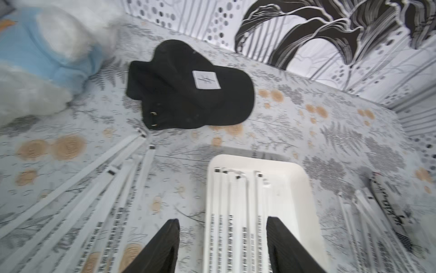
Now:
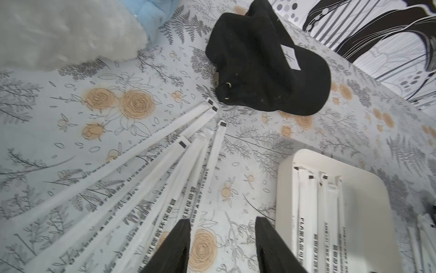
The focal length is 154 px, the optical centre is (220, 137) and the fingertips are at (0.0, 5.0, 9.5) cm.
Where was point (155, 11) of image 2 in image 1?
[70, 72]
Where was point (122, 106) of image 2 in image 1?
[55, 150]
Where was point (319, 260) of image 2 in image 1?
[249, 250]
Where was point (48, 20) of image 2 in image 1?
out of view
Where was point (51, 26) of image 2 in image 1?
out of view
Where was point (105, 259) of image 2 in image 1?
out of view
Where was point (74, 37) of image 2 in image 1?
out of view
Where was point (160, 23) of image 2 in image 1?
[83, 78]
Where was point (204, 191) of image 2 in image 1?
[133, 209]
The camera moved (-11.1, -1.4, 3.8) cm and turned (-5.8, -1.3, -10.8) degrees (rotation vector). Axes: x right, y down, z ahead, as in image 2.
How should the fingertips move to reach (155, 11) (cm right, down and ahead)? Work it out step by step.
In image 1: (70, 72)
Lens distortion: small
Corrected for the turn = (70, 72) rotated by (5.8, 1.3, 10.8) degrees = (85, 26)
Shift in x = 85 − 155 = -70 px
Pixels from centre = 85 − 220 = -135 px
Depth = (focal length × move right − pixels from centre × move ahead) ÷ shift = (154 × (-11.1) − (-135) × 3.8) ÷ (-70) = (-1709.4 − (-513)) ÷ (-70) = -1196.4 ÷ (-70) = 17.1 cm
Right of the camera ≈ -7.2 cm
Down from the camera ≈ -13.1 cm
From the fingertips = (right, down, depth) − fingertips = (-7.2, -13.1, 17.1) − (0.0, 5.0, 9.5) = (-7.2, -18.1, 7.6) cm
Between the fingers? no
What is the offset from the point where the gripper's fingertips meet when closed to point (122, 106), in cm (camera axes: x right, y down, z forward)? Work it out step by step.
In image 1: (55, 150)
Lens distortion: small
Corrected for the turn = (55, 150) rotated by (5.8, 1.3, 10.8) degrees = (63, 104)
Shift in x = 63 − 122 = -59 px
Pixels from centre = 63 − 220 = -157 px
Depth = (focal length × move right − pixels from centre × move ahead) ÷ shift = (154 × (-11.1) − (-157) × 3.8) ÷ (-59) = (-1709.4 − (-596.6)) ÷ (-59) = -1112.8 ÷ (-59) = 18.9 cm
Right of the camera ≈ -12.0 cm
Down from the camera ≈ -3.6 cm
From the fingertips = (right, down, depth) − fingertips = (-12.0, -3.6, 18.9) − (0.0, 5.0, 9.5) = (-12.0, -8.6, 9.4) cm
Between the fingers? no
